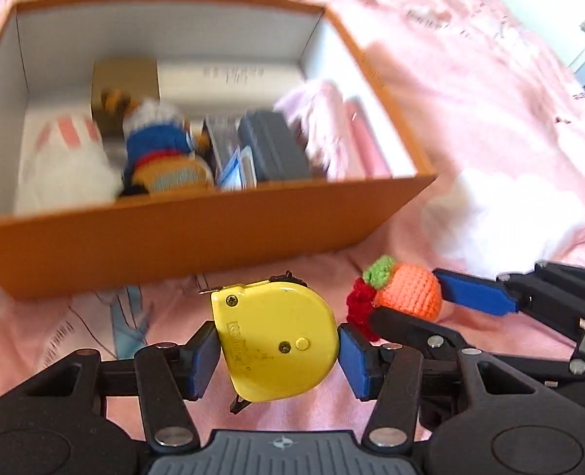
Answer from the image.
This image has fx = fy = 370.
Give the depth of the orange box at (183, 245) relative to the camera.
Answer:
The orange box at (183, 245) sits about 21.0 centimeters away.
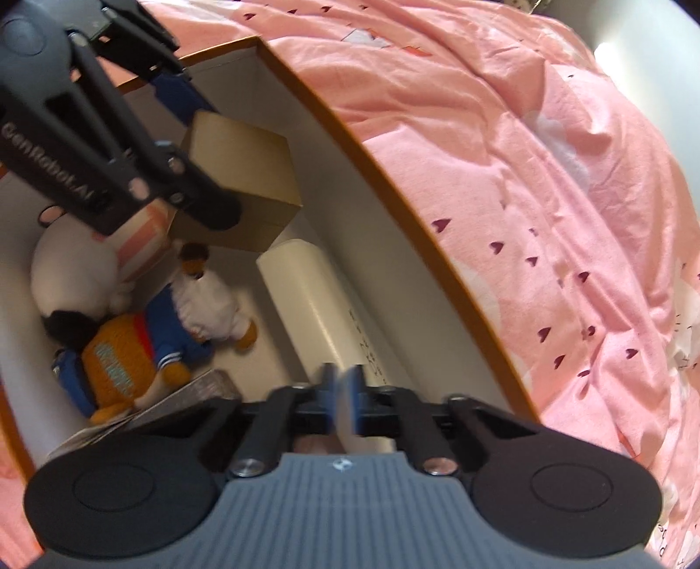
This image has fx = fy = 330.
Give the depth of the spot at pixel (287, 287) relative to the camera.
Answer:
The spot at pixel (287, 287) sits about 15.3 centimeters away.
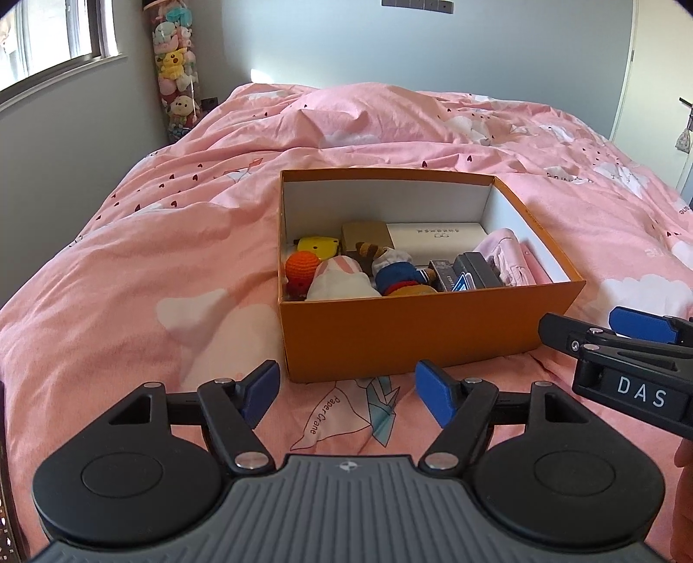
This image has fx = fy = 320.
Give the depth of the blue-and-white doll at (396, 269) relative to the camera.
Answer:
The blue-and-white doll at (396, 269) sits about 34.1 centimeters away.
